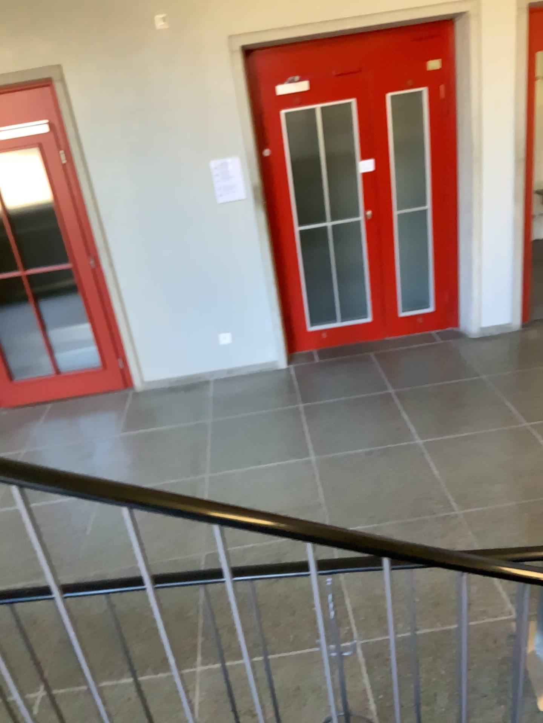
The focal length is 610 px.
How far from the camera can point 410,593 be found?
2691mm

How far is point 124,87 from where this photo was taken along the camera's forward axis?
414 centimetres

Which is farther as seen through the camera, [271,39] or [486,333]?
[486,333]

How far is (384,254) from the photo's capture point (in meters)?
4.92

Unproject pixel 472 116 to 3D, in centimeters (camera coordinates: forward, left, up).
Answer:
(435, -145, 171)

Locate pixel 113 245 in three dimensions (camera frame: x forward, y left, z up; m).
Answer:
(4.57, 1.18, 0.81)

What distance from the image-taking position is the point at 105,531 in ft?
11.1

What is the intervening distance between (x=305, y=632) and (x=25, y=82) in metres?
3.85

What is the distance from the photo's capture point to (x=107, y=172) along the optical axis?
4.36m

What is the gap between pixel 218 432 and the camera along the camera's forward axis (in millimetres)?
4223

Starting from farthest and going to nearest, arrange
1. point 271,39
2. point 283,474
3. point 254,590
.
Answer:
1. point 271,39
2. point 283,474
3. point 254,590

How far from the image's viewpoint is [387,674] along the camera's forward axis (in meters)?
2.36

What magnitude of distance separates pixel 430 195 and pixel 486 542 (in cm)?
284

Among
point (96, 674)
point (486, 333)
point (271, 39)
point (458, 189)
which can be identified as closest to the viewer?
point (96, 674)

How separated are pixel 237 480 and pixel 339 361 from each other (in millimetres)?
1671

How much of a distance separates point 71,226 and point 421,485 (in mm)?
3111

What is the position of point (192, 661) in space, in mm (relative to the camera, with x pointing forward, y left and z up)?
(2521, 324, -1278)

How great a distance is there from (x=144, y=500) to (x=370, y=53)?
13.7ft

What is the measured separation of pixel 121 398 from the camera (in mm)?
4930

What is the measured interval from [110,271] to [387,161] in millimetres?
2288

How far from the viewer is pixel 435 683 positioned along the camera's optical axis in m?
2.31

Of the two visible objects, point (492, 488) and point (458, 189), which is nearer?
point (492, 488)

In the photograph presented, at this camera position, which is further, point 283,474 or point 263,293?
point 263,293
